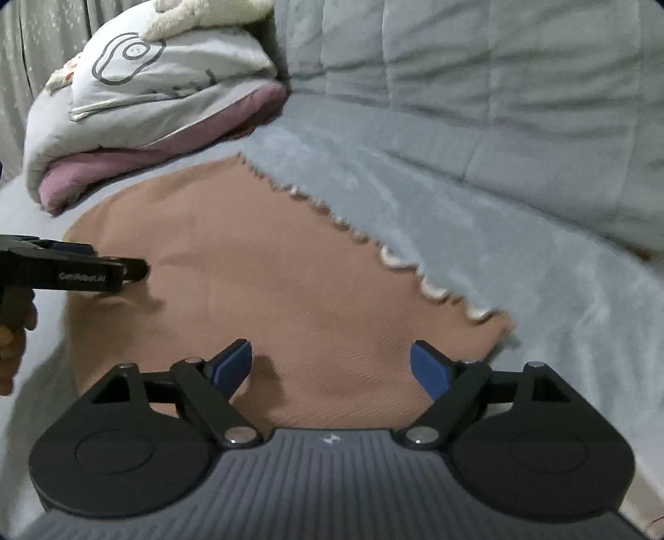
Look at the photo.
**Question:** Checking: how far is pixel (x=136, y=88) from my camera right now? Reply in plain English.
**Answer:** Close to 357 millimetres.

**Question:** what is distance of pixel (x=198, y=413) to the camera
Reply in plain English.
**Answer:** 64 millimetres from the camera.

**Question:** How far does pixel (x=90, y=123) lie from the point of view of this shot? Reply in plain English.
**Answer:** The depth is 331 millimetres.

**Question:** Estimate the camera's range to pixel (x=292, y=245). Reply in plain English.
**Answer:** I'd estimate 232 millimetres.

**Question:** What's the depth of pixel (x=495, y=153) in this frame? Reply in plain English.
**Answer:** It's about 232 millimetres away.

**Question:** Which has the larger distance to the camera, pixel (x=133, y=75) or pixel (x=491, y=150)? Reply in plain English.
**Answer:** Pixel (x=133, y=75), it's more distant.

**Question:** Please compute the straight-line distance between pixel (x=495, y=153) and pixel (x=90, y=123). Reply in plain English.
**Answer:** Close to 549 millimetres.

